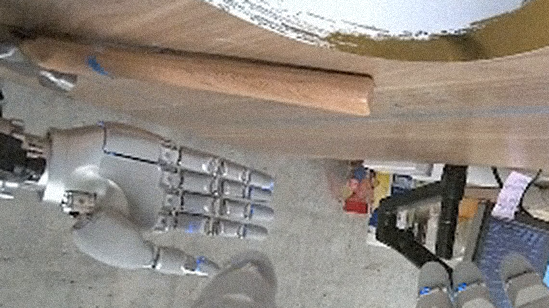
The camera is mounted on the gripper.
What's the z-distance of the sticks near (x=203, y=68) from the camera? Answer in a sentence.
Its depth is about 44.5 centimeters.
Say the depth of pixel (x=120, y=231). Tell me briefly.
About 33.3 centimeters.
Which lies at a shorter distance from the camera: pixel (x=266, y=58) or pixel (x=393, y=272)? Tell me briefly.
Pixel (x=266, y=58), by the look of it.
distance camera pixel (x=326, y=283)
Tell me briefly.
Estimated at 130.2 centimeters.
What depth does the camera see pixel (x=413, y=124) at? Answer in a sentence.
The camera is 50.7 centimeters from pixel (x=413, y=124).
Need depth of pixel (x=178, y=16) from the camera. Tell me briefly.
38.5 centimeters, roughly.
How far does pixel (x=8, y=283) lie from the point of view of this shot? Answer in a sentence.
It's about 87.5 centimeters away.
